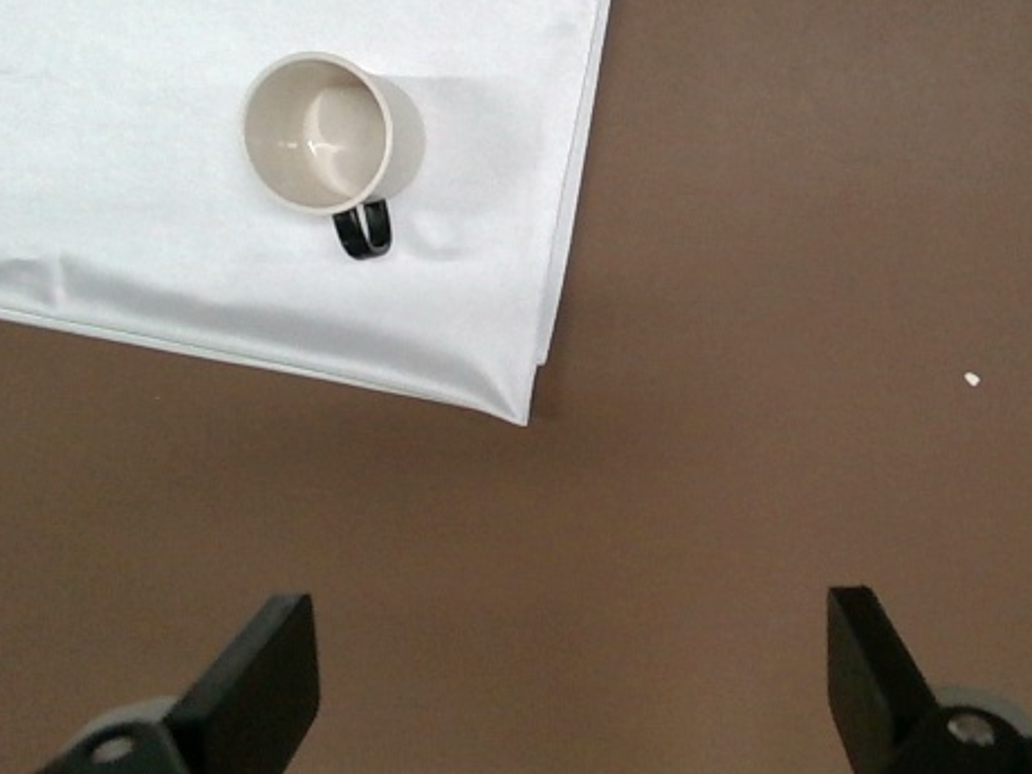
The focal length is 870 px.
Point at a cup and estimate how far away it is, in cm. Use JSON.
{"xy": [335, 137], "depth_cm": 59.2}
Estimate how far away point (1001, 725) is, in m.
0.103
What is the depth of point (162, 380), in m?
0.620
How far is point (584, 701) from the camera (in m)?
0.628
